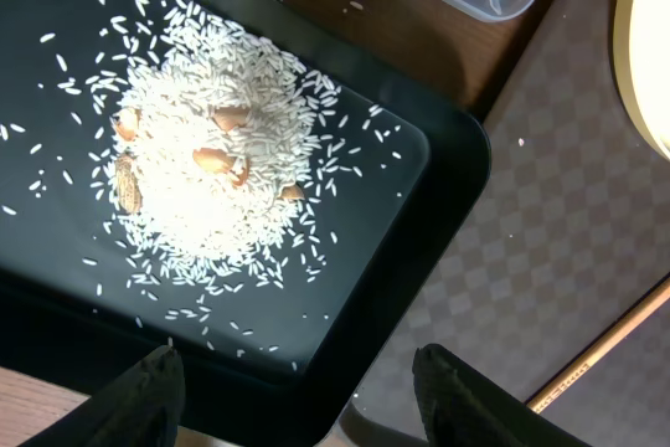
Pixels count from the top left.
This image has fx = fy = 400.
### The black tray at <4, 311> sideways from the fingers: how far in cm? Number only. Use signs: + is left.
+14.2

### How much more forward travel do the fingers need to be level with the black tray at <4, 311> in cm? Number only.
8.5

